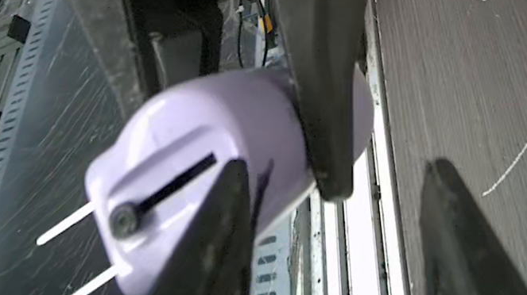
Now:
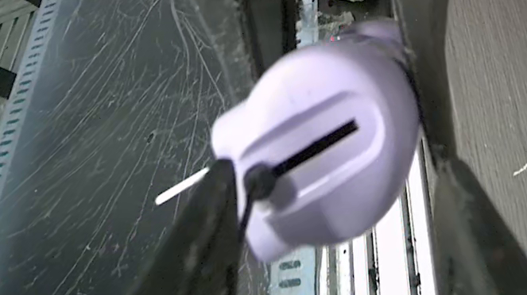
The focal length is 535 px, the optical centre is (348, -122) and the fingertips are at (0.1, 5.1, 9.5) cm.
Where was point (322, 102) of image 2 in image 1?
[182, 138]
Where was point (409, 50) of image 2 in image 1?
[294, 81]
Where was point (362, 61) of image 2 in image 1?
[227, 95]
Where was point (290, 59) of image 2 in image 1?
[160, 97]
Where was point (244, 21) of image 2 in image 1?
[140, 61]
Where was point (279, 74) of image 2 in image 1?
[147, 112]
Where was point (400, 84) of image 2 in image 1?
[278, 115]
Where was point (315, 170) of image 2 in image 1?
[176, 205]
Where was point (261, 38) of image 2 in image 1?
[164, 76]
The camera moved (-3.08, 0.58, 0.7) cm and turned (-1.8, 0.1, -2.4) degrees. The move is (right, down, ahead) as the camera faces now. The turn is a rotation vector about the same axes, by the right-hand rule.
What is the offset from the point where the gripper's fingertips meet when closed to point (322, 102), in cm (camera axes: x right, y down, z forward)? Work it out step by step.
Match in image 1: (182, 138)
Lens distortion: small
Without the rotation = (182, 138) rotated by (1.8, -0.1, 2.4) degrees = (173, 111)
Shift in x = 173 − 322 = -149 px
Pixels from centre = 173 − 348 = -175 px
Depth = (focal length × move right − pixels from centre × move ahead) ÷ shift = (535 × (-3.08) − (-175) × 0.7) ÷ (-149) = (-1647.8 − (-122.5)) ÷ (-149) = -1525.3 ÷ (-149) = 10.2 cm
Right of the camera ≈ -0.5 cm
Down from the camera ≈ 4.0 cm
Offset = (right, down, depth) − fingertips = (-0.5, 4.0, 10.2) − (0.1, 5.1, 9.5) = (-0.6, -1.1, 0.7) cm
Would the fingertips close on that exact spot? maybe
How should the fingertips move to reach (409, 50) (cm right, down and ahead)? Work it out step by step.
Match in image 1: (294, 81)
Lens distortion: small
Without the rotation = (294, 81) rotated by (1.8, -0.1, 2.4) degrees = (286, 60)
Shift in x = 286 − 409 = -123 px
Pixels from centre = 286 − 348 = -62 px
Depth = (focal length × move right − pixels from centre × move ahead) ÷ shift = (535 × (-3.08) − (-62) × 0.7) ÷ (-123) = (-1647.8 − (-43.4)) ÷ (-123) = -1604.4 ÷ (-123) = 13.0 cm
Right of the camera ≈ 1.5 cm
Down from the camera ≈ 3.9 cm
Offset = (right, down, depth) − fingertips = (1.5, 3.9, 13.0) − (0.1, 5.1, 9.5) = (1.4, -1.2, 3.5) cm
Would the fingertips close on that exact spot? no
